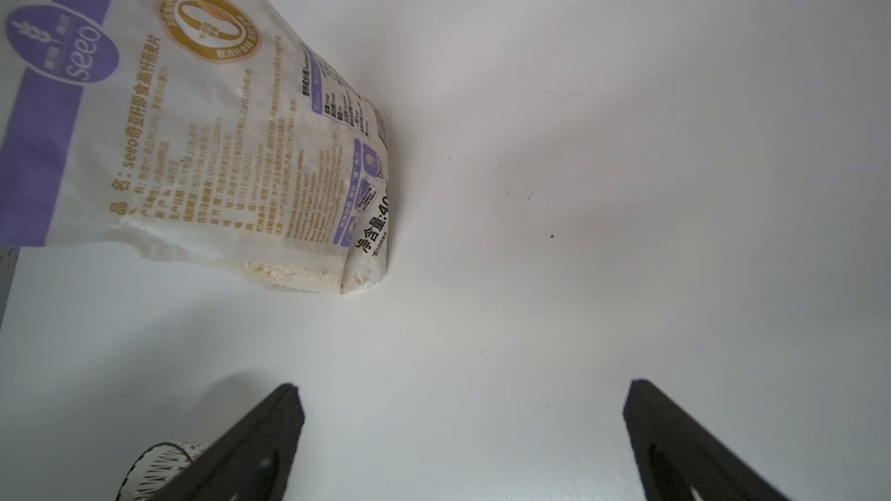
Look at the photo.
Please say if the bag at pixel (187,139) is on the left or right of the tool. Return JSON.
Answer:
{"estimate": "left"}
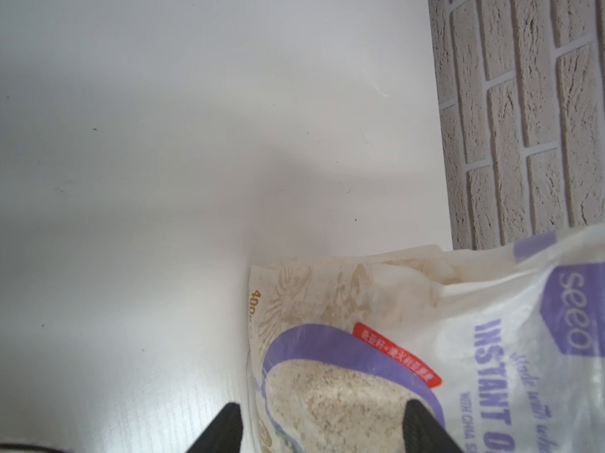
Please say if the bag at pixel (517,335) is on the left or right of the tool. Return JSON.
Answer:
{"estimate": "right"}
